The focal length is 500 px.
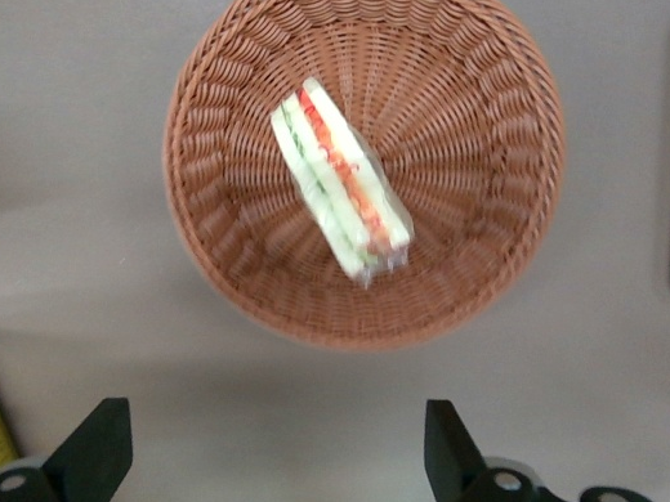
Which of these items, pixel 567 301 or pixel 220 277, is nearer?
pixel 220 277

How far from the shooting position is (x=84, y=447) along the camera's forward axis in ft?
0.386

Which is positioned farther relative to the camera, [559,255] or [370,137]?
[559,255]

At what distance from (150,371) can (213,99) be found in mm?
278

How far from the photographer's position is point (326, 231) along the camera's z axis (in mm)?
322

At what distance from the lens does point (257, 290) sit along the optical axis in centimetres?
41.6

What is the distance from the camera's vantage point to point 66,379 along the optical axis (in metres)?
0.493

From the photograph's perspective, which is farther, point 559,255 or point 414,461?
point 414,461

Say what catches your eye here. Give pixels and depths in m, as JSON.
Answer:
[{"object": "sandwich", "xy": [342, 182], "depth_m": 0.327}, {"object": "round reddish-brown wicker basket", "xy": [483, 122], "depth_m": 0.393}]

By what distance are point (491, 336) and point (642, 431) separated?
19.3cm

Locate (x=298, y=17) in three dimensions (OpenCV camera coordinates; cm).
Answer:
(-2.6, -16.6, 35.1)

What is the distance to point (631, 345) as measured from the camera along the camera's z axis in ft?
1.560

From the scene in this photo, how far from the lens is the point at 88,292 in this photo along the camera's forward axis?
18.12 inches

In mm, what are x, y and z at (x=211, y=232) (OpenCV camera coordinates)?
(-99, -15, 400)

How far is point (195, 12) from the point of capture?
379 millimetres

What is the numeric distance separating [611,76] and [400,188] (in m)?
0.185

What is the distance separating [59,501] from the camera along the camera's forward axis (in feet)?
0.343

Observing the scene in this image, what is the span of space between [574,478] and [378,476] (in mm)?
204
